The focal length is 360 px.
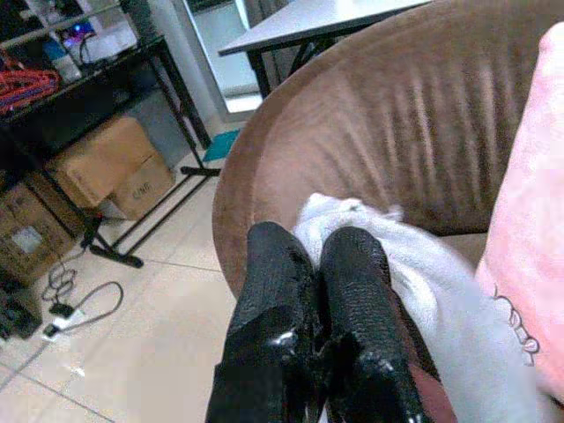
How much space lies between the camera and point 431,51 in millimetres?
557

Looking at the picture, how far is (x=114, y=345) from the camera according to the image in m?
1.185

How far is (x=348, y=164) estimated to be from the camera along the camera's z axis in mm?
583

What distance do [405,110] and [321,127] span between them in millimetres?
139

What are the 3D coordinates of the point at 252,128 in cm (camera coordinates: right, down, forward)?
(-5.0, -13.0, 57.6)

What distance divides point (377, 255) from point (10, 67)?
1501 mm

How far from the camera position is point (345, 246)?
8.2 cm

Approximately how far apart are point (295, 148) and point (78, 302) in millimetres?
1280

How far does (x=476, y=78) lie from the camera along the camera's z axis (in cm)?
53.9

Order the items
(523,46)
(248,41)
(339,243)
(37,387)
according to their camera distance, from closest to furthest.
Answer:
(339,243) < (523,46) < (248,41) < (37,387)

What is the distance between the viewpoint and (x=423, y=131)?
57.2cm

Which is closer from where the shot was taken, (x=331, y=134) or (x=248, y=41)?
(x=331, y=134)

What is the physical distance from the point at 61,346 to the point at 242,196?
1.150 metres

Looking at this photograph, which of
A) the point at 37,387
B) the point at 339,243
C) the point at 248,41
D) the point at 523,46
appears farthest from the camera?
the point at 37,387

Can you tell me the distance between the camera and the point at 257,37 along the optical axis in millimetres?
876

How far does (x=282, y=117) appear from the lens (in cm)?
56.3

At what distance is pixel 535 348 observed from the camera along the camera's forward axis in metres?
0.370

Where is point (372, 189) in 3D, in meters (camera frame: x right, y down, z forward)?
(0.150, -0.032, 0.603)

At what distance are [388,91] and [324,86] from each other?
10.2cm

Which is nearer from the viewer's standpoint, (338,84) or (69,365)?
(338,84)

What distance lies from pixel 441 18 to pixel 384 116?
175 millimetres

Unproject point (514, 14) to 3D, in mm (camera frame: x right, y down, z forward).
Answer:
(336, -284, 520)

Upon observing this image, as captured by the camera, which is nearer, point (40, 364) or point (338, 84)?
point (338, 84)
